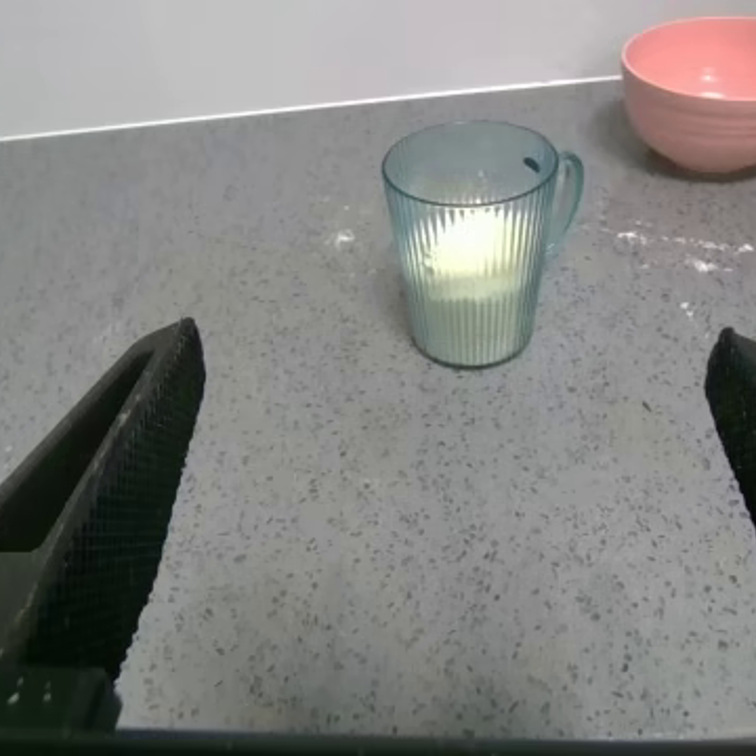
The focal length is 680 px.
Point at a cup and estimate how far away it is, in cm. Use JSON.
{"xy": [469, 240], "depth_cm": 30.9}
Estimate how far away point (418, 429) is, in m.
0.348
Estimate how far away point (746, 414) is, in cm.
10.9
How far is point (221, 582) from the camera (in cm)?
29.6
